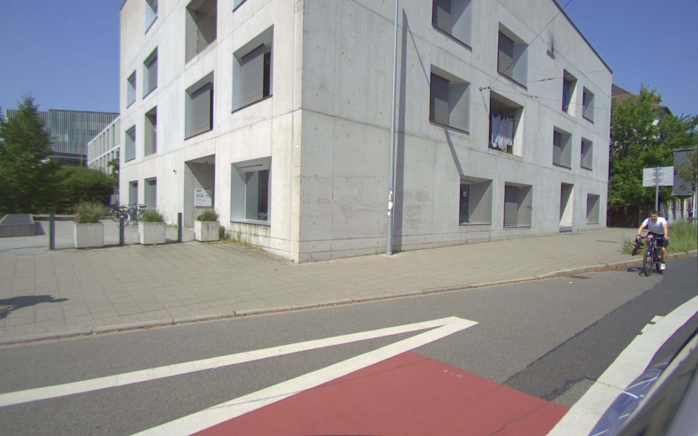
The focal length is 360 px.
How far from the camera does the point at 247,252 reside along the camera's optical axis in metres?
10.1

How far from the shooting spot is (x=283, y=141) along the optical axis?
32.2 ft

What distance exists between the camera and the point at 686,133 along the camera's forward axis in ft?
102

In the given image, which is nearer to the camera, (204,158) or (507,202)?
(204,158)

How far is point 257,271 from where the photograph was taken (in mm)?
7970

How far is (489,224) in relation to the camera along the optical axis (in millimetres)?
15829

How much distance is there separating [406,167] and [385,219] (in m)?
1.93

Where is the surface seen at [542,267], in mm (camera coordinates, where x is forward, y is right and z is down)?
(9911, 5444, 1429)

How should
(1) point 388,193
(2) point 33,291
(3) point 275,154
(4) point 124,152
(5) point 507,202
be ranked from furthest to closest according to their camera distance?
1. (4) point 124,152
2. (5) point 507,202
3. (1) point 388,193
4. (3) point 275,154
5. (2) point 33,291

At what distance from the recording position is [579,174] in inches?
931

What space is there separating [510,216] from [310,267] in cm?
1179

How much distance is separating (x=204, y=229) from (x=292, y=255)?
3738 millimetres

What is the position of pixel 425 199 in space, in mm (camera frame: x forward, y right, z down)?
(12692, 2856, -477)

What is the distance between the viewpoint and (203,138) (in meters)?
14.2

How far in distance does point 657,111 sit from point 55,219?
140 ft

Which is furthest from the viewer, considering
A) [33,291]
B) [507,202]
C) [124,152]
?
[124,152]

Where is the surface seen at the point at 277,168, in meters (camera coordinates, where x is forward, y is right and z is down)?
(10.03, -1.85, -1.21)

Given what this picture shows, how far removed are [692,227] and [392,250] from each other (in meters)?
17.0

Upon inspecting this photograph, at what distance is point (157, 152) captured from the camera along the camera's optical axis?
19.2 metres

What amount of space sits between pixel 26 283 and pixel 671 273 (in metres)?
14.6

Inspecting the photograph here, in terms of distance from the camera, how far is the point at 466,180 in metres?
15.3

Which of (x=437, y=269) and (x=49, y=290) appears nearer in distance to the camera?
(x=49, y=290)

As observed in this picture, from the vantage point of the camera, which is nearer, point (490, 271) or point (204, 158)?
point (490, 271)
